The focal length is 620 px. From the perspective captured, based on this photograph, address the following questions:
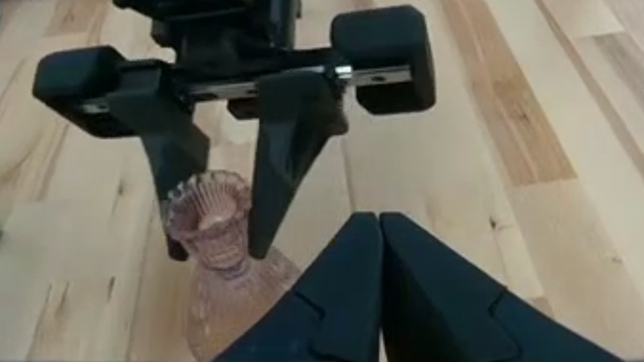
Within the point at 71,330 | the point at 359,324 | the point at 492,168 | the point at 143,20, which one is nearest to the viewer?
the point at 359,324

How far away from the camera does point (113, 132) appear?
0.291 meters

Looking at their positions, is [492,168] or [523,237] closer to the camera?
[523,237]

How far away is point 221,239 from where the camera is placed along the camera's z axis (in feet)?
0.852

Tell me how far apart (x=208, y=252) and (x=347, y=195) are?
132 mm

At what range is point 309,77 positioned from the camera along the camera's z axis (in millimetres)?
242

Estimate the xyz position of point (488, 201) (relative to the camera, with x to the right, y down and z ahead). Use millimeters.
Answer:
(96, 11, 358)

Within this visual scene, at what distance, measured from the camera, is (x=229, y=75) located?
0.267 m

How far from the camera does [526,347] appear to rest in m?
0.062

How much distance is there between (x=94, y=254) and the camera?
0.372m

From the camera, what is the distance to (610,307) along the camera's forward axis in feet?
0.985

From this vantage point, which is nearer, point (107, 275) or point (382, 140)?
point (107, 275)

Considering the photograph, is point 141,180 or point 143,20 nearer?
point 141,180

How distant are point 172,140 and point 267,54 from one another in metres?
0.061

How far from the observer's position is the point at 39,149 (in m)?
0.451

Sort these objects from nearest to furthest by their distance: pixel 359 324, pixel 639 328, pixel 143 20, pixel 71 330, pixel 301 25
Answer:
pixel 359 324 < pixel 639 328 < pixel 71 330 < pixel 301 25 < pixel 143 20

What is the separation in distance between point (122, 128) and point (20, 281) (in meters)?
0.140

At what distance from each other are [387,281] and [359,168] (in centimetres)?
30.4

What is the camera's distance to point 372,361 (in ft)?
0.207

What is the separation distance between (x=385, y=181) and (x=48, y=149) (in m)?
0.250

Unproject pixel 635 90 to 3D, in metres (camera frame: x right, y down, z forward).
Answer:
(0.209, -0.061, 0.406)

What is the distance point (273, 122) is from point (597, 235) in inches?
7.44

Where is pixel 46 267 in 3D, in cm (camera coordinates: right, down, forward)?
(-16.3, 5.1, 36.9)
